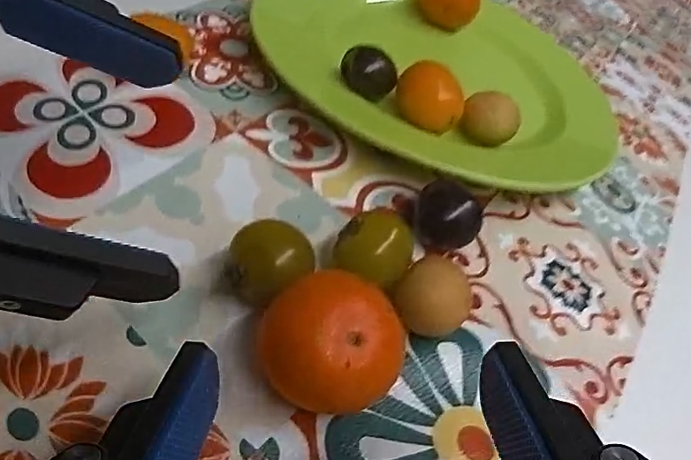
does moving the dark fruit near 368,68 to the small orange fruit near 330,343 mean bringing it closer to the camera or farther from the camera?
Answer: closer
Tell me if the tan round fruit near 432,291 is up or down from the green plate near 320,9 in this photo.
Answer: down
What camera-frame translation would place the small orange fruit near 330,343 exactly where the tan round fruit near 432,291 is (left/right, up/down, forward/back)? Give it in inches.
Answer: 1.2 to the right; 0.3 up; 1.3 forward
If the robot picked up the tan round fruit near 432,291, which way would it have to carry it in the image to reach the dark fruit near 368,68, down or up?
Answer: up
